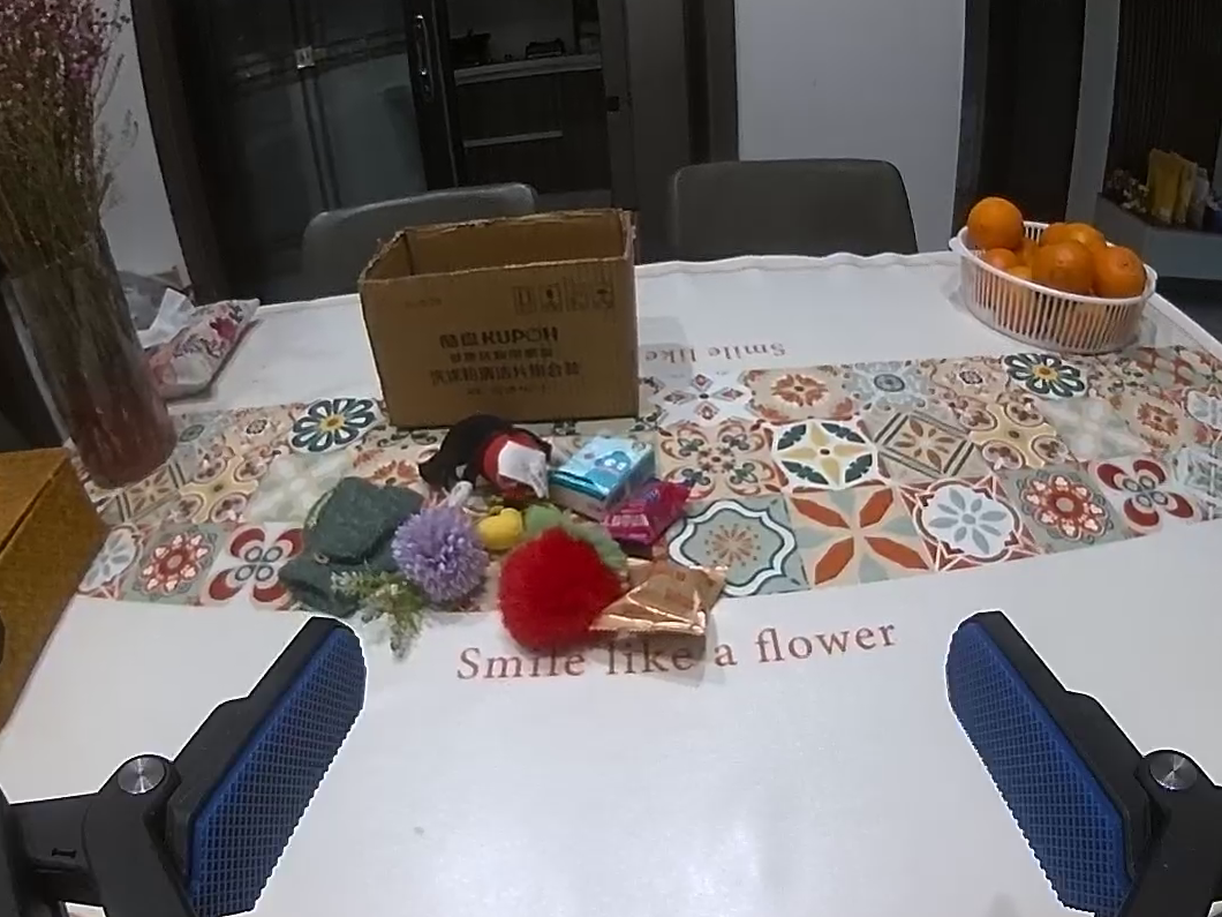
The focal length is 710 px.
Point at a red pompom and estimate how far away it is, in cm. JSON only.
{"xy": [556, 580], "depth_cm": 40.6}
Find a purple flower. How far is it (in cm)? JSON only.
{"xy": [440, 549], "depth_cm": 43.4}
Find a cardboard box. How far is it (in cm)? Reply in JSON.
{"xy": [491, 315], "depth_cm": 56.8}
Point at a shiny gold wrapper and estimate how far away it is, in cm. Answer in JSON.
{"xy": [671, 596], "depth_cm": 41.5}
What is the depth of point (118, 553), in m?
0.497
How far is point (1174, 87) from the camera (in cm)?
213.4
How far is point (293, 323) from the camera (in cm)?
87.0
